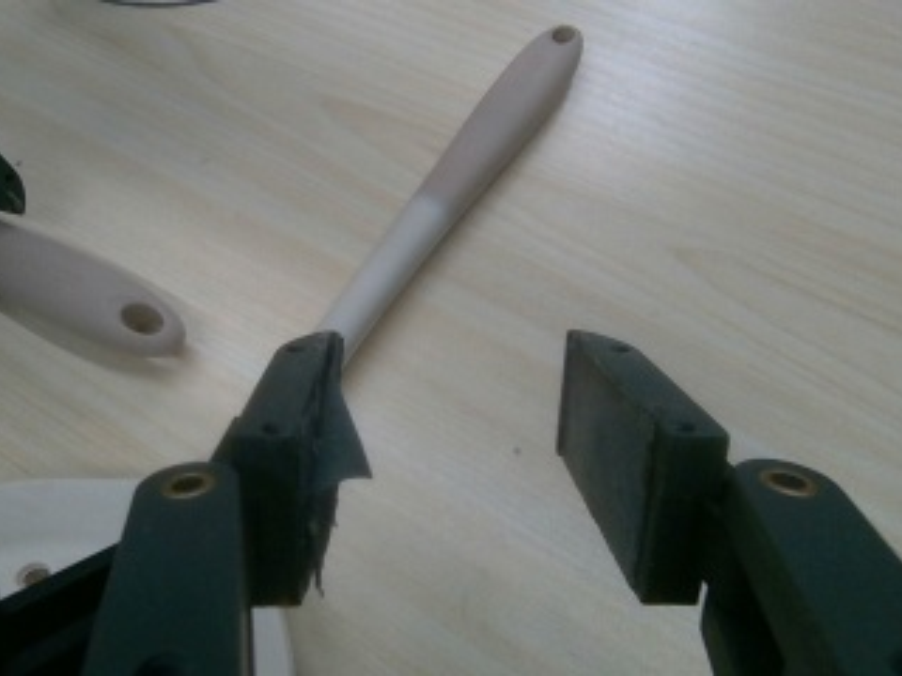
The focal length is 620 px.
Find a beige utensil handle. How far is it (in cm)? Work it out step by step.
Position in the image: (528, 91)
Edge pixels: (433, 169), (473, 201)
Size in pixels = √((473 - 433)² + (201 - 169)²) = 51 px
Real size ≈ 1.7 cm
Depth = focal length × real size / size in pixels = 620 × 1.7 / 51 = 20.7 cm
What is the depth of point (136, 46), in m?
0.260
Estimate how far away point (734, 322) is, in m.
0.194
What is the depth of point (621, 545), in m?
0.081
